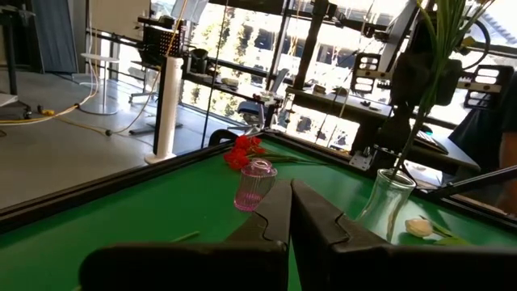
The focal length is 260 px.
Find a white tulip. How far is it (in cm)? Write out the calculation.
Position in the image: (418, 227)
Edges: (405, 228), (432, 228)
Size in the image = 432 - 405 = 27 px
Actual size ≈ 5.5 cm
Distance from the camera = focal length × actual size / size in the image = 260 × 5.5 / 27 = 53.0 cm
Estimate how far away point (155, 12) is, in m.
3.49
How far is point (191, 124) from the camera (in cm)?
340.2
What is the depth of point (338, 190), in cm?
60.8
